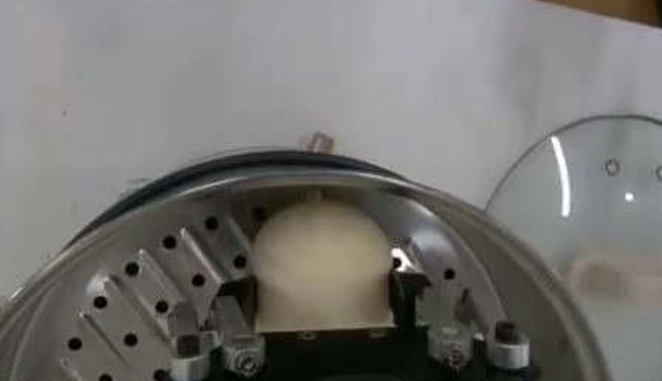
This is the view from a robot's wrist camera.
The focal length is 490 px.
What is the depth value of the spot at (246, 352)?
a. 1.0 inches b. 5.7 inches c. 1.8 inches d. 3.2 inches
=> b
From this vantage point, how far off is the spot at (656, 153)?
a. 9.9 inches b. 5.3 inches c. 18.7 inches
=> c
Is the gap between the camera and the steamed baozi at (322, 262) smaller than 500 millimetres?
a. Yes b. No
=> a
